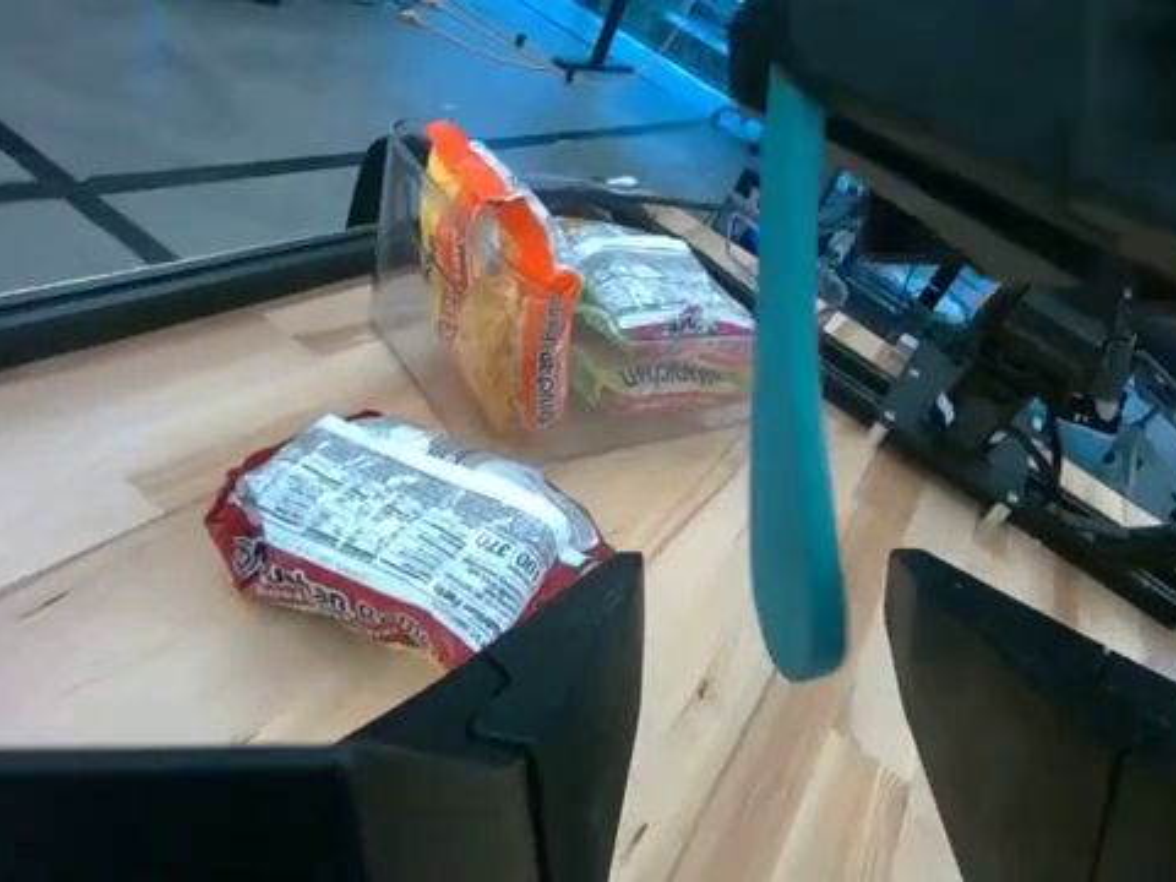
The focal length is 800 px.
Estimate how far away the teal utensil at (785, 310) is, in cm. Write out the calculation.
Physical span: about 7.8 cm
Endpoints: (774, 72), (803, 681)
Span in the image = sqrt((803 - 774)^2 + (681 - 72)^2) = 610 px
Distance from the camera = focal length * physical span / span in the image = 800 * 7.8 / 610 = 10.2 cm
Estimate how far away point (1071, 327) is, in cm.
51.9
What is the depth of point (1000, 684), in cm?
7.5
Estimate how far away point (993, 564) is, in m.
0.542
